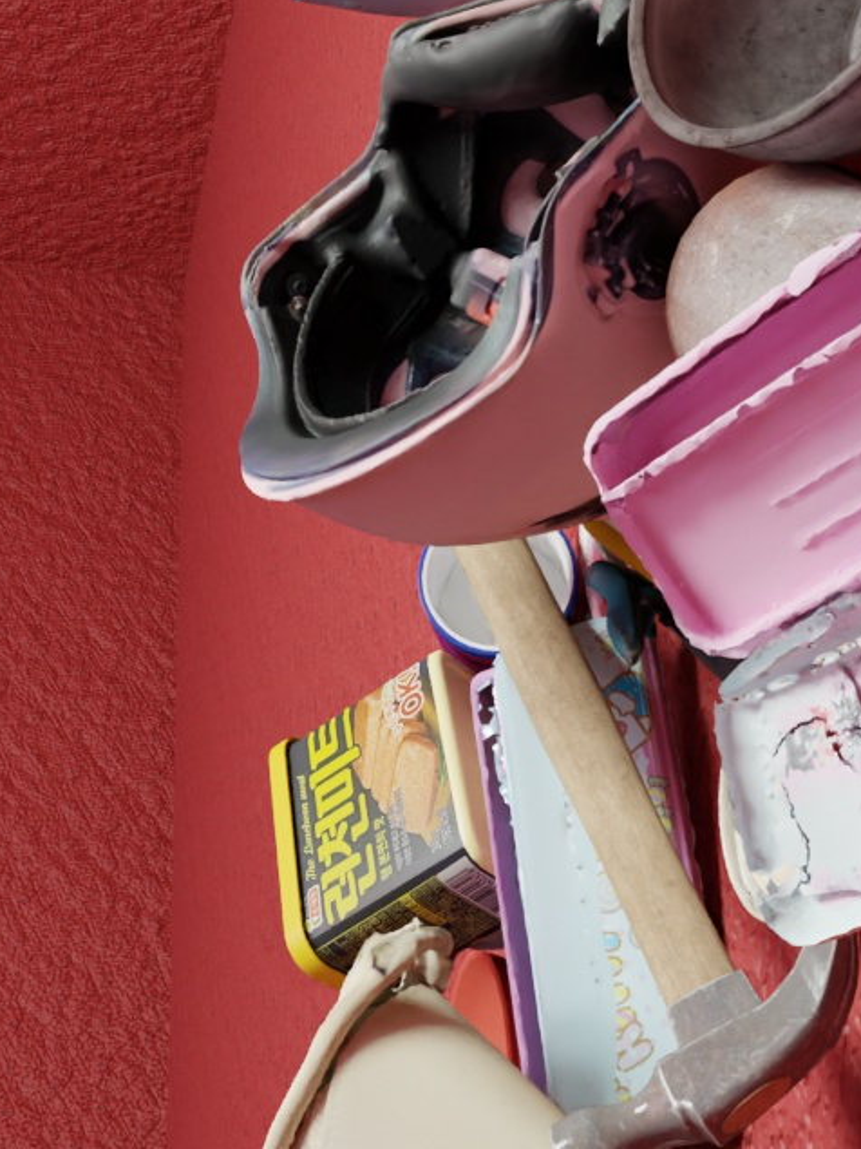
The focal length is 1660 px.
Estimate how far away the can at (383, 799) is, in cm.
77.3
